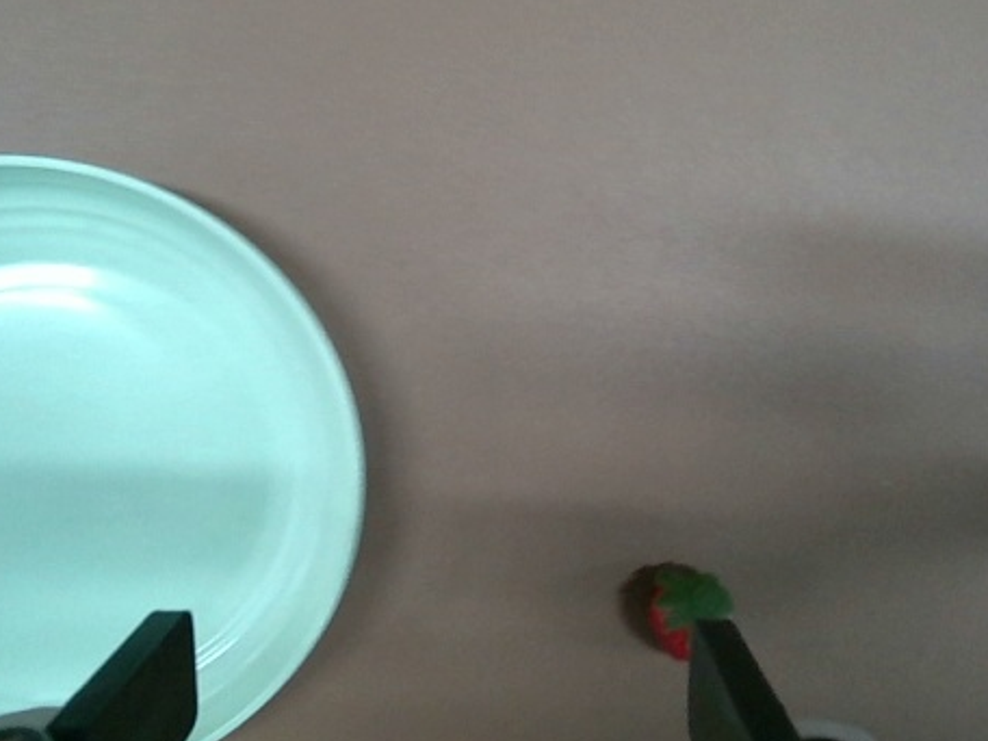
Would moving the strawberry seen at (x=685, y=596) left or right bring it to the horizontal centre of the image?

left

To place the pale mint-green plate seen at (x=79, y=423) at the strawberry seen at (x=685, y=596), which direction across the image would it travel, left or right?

right

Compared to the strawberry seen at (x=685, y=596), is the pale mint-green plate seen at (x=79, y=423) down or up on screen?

up

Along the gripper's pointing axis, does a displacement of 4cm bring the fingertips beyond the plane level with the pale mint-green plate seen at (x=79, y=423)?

no

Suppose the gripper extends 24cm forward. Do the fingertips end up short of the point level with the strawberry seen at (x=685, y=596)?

no

